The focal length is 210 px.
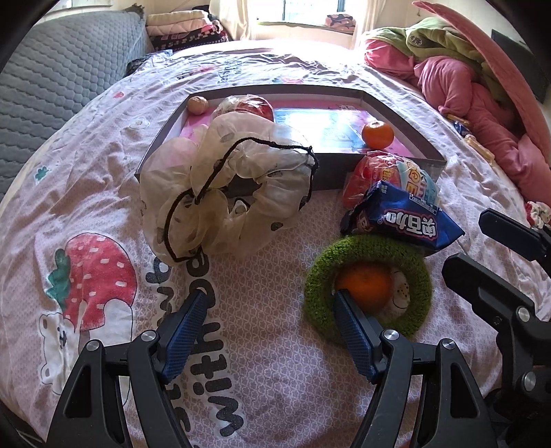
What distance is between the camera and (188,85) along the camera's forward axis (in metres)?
0.360

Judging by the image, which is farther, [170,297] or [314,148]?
[314,148]

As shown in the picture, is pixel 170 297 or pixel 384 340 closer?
pixel 384 340

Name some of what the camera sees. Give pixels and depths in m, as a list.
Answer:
- scrunchie [220, 193]: 0.120 m
- tray [396, 125]: 0.234 m
- wrapped snack [248, 107]: 0.175 m

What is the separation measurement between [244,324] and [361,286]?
0.235 ft

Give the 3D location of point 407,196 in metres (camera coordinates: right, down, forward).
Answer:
(0.075, -0.022, 0.100)

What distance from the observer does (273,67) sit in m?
0.446

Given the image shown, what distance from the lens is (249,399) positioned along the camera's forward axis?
91 millimetres

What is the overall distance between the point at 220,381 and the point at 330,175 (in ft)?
0.544

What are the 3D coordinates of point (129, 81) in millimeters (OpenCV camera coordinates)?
(-484, -526, 450)

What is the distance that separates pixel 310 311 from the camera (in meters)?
0.116

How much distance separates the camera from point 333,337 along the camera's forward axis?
10.7 centimetres

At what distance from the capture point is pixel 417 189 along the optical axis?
0.385ft

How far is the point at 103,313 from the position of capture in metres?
0.104

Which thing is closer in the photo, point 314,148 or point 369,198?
point 369,198

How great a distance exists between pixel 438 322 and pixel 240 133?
18.2 centimetres

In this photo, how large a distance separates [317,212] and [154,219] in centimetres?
11.4

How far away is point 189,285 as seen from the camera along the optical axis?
0.418 feet
